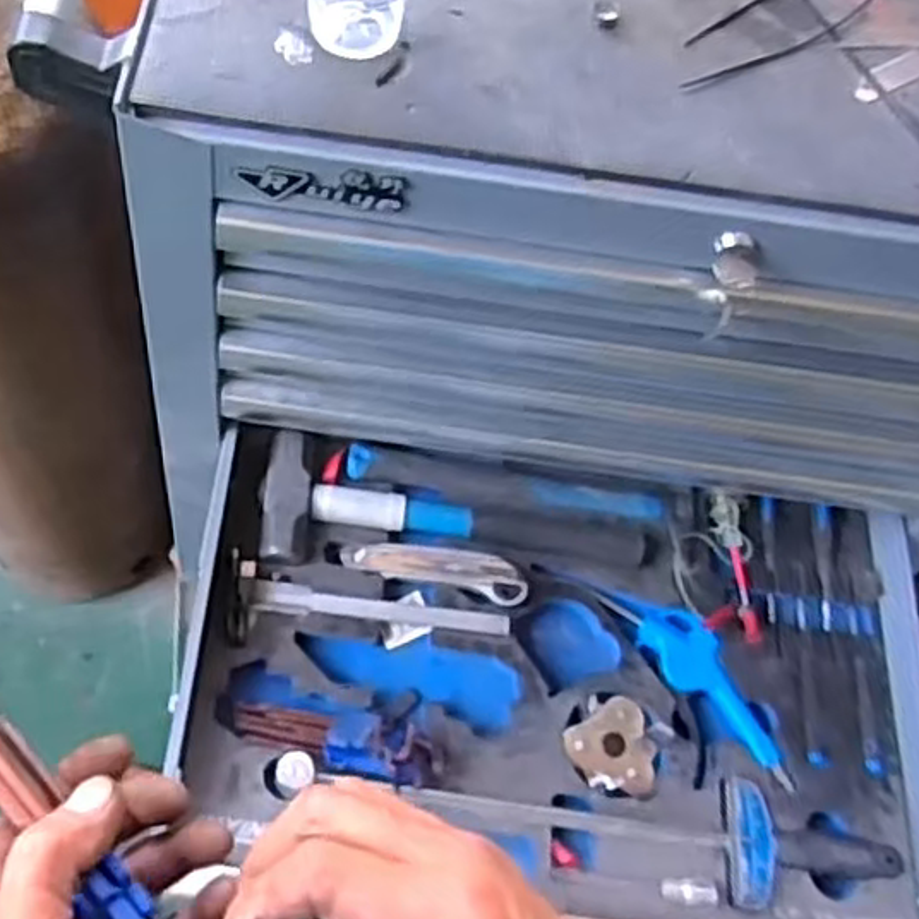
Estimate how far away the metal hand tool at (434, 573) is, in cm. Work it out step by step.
Edge pixels: (342, 551), (528, 594)
Real span parallel to the image plane ~ 16.4 cm
Apparent span = sqrt((528 - 342)**2 + (594 - 551)**2) = 191 px
Focal length ~ 1060 px
Distance = focal length * real span / apparent span = 1060 * 16.4 / 191 = 91.0 cm
